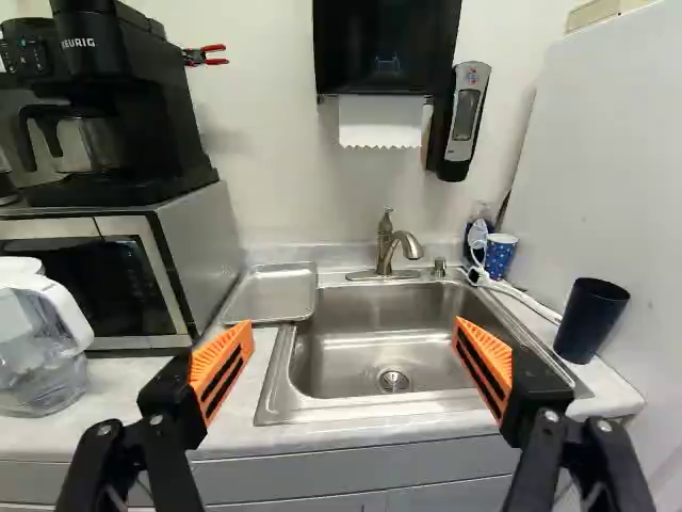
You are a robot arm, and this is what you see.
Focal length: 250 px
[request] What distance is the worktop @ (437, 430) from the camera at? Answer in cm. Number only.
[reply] 43.0
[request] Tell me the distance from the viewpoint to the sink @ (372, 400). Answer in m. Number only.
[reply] 0.468
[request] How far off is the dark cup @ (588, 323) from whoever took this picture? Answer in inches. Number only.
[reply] 19.3
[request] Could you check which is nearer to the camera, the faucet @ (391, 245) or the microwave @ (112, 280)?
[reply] microwave
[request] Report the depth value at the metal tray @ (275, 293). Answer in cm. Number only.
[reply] 78.2
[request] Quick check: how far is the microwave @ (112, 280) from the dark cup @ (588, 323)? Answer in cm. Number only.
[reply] 91.5
